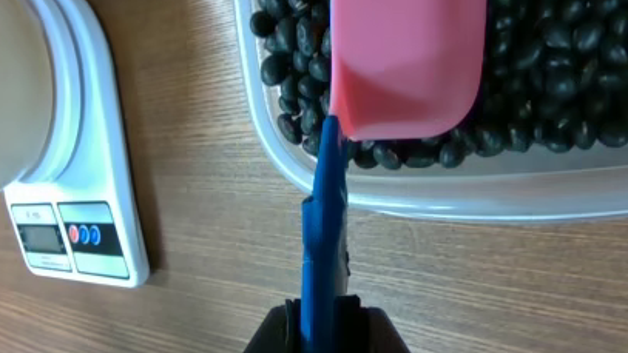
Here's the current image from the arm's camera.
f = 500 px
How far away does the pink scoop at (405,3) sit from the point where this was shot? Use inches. Approximately 4.4 in.
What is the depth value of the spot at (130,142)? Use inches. Approximately 13.4 in.
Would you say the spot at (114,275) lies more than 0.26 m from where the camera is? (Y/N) Y.
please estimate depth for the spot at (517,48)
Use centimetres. Approximately 15.3 cm.
